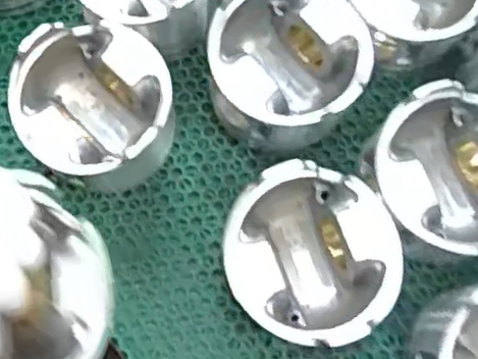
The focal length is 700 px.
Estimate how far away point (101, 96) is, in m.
0.48
